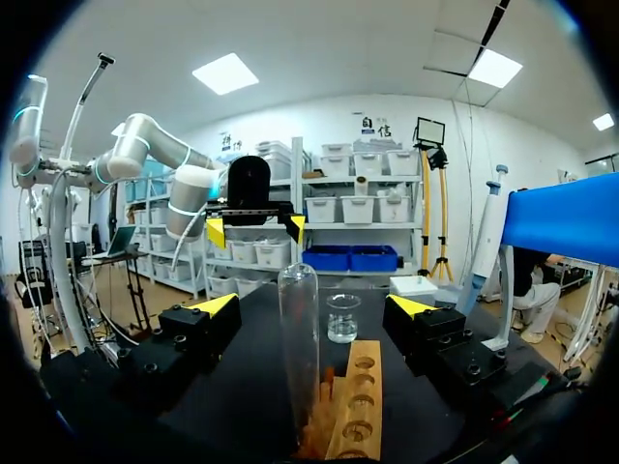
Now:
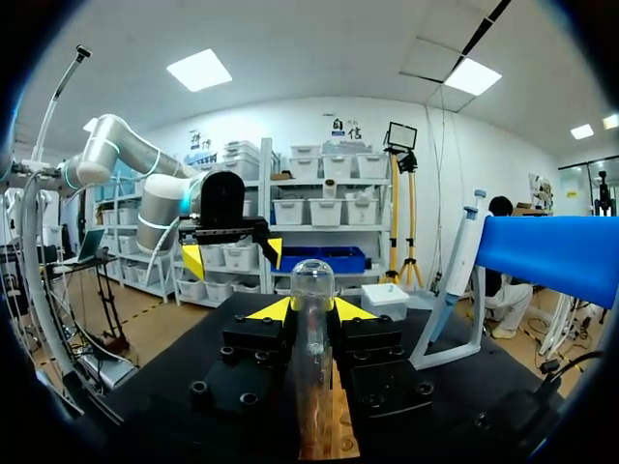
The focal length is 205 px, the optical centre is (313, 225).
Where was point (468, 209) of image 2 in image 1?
[491, 184]
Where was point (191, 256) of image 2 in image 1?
[214, 229]
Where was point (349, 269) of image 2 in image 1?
[381, 267]
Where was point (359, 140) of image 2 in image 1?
[389, 138]
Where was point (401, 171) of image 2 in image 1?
[432, 168]
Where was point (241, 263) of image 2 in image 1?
[273, 260]
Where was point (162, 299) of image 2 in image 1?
[192, 295]
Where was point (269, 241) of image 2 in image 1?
[292, 218]
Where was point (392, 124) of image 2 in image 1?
[420, 119]
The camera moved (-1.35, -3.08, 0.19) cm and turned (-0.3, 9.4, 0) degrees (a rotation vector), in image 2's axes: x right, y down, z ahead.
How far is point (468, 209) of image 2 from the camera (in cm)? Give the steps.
Same point in image 1: (491, 184)
Lens distortion: too large to triangulate
Depth by eye ≈ 20.7 cm
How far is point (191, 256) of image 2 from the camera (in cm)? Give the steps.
Same point in image 1: (214, 229)
Lens distortion: too large to triangulate
Depth by eye ≈ 18.3 cm
